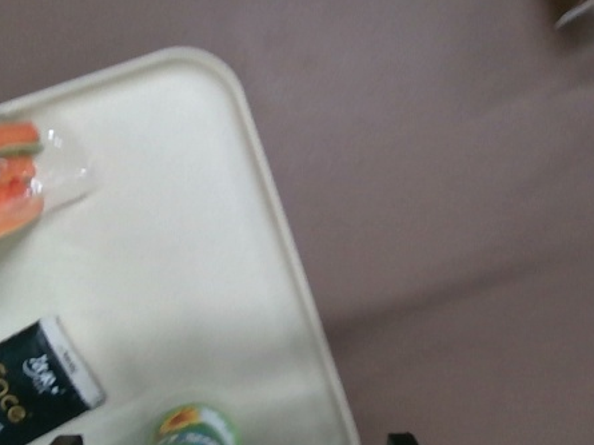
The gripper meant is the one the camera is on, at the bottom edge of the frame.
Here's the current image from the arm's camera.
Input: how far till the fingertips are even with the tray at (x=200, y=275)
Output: roughly 5.5 in
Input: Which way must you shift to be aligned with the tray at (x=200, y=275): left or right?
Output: left
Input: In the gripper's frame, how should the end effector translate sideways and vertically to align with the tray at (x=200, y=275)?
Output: 1.2 in left / 1.1 in up
